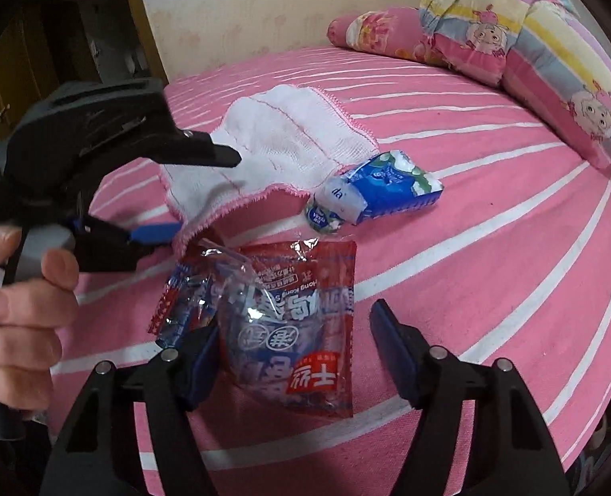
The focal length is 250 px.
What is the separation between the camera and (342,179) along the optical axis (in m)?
0.152

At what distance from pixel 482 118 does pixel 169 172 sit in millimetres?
421

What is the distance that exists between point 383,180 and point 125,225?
23.5 centimetres

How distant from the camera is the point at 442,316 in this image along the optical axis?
111mm

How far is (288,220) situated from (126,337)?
0.458ft

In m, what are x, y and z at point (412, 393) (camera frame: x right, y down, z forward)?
(0.035, 0.048, 0.065)

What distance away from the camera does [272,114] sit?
0.216 meters

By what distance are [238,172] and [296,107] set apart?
0.094 m

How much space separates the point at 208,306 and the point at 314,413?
0.074 meters

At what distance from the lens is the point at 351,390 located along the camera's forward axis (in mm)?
96

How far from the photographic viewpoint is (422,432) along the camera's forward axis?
0.042 metres

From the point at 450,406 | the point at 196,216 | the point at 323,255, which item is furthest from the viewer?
the point at 196,216

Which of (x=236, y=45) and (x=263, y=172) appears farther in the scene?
(x=236, y=45)

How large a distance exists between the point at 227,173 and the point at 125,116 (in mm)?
105

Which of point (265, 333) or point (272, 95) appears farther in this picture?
point (272, 95)

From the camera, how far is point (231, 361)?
0.099 metres

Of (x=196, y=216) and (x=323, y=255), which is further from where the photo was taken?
(x=196, y=216)

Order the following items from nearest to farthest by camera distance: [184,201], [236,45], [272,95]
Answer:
[184,201] → [272,95] → [236,45]

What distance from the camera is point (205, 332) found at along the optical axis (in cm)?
9.2

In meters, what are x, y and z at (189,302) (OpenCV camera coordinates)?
(-0.062, 0.030, 0.120)

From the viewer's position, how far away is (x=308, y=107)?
0.207m

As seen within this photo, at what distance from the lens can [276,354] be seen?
3.73 inches

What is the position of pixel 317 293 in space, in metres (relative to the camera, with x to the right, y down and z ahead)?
(0.006, 0.021, 0.112)
